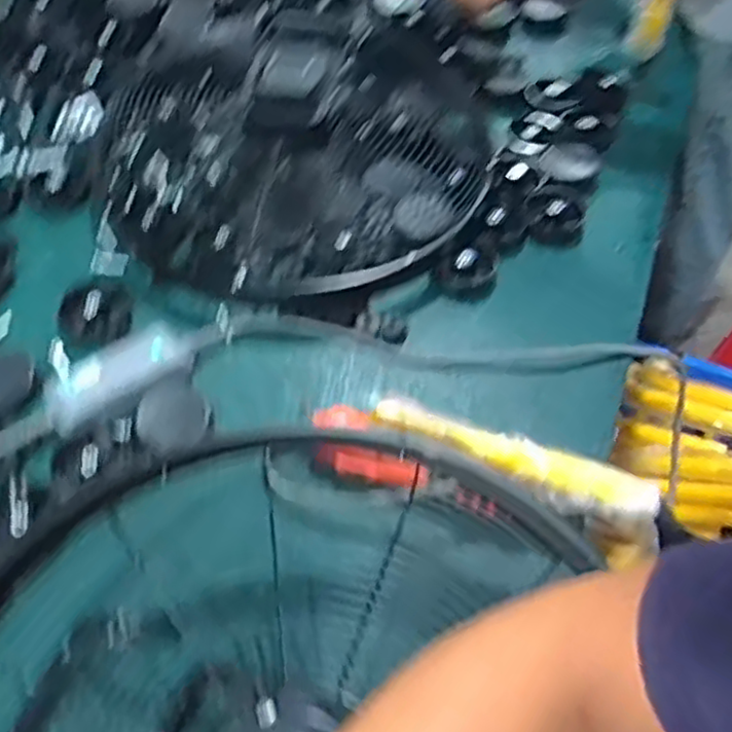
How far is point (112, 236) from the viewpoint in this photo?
2.441 feet

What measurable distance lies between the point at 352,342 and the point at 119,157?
1.195ft

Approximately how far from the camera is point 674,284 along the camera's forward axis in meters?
1.332

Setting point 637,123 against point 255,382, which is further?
point 637,123

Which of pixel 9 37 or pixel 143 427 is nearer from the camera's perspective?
pixel 143 427

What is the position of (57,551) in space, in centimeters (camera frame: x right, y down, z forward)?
(-24.5, 14.7, 57.0)

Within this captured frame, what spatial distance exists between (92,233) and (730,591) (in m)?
0.663

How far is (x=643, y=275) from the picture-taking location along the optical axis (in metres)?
0.799

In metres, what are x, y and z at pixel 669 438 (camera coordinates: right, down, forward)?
(0.376, 0.090, 0.890)

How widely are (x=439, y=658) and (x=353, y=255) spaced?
47.7 cm

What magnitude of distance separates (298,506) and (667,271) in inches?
38.97

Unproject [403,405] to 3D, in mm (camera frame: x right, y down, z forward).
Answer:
(26, 28, 501)

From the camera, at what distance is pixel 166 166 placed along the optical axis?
2.673 feet

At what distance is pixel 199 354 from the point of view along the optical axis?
0.689 metres

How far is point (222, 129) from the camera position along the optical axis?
0.828 m

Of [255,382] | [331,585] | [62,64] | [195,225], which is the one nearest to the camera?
[331,585]

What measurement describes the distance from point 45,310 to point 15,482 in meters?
0.191

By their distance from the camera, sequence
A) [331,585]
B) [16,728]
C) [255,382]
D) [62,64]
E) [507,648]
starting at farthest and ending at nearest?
[62,64], [255,382], [331,585], [16,728], [507,648]

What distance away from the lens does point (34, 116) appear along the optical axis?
844 mm

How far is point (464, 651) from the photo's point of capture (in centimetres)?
37.7

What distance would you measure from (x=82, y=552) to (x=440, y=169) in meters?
0.533

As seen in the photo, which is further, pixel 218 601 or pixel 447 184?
pixel 447 184

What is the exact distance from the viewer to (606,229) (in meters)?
0.795
